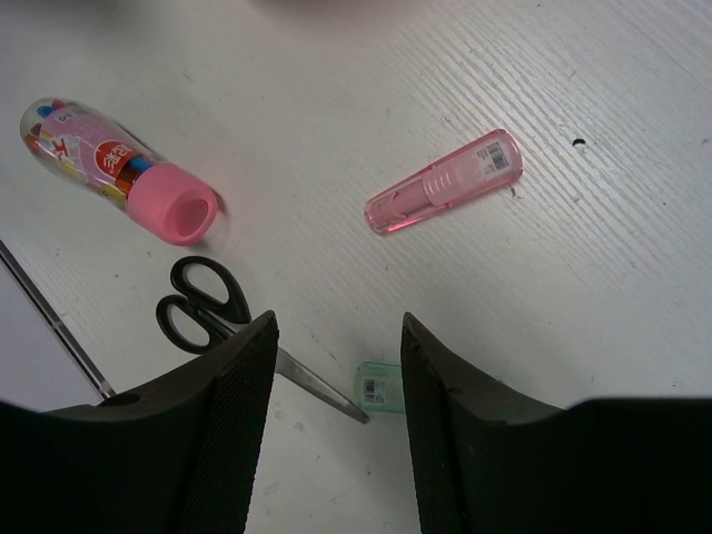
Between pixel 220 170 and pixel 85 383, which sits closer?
pixel 220 170

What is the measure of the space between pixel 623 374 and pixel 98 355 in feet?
1.138

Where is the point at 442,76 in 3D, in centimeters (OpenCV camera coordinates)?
(4.5, -10.5, 22.9)

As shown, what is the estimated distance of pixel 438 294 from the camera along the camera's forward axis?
0.789 feet

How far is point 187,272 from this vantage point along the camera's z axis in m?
0.292

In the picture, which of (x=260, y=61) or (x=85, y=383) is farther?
(x=85, y=383)

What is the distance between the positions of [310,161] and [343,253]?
57 mm

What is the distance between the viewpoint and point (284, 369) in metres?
0.273

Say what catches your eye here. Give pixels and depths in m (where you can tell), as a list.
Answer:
- clear pink-capped tube [117, 172]
- pale green tube [381, 389]: 0.243 m
- black-handled scissors [206, 300]: 0.282 m
- pink tube [445, 180]: 0.220 m

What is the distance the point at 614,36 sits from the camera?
0.203m

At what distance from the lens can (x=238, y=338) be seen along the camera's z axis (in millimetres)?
119

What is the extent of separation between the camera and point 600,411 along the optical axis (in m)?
0.034

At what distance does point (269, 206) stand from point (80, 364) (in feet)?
0.668

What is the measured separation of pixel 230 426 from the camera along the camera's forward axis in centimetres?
9.4

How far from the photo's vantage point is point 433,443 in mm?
86

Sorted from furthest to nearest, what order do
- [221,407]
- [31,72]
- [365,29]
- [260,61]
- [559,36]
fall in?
1. [31,72]
2. [260,61]
3. [365,29]
4. [559,36]
5. [221,407]

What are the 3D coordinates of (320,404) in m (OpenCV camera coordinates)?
(-0.022, 0.081, 0.270)

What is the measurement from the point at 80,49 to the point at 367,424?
12.75 inches
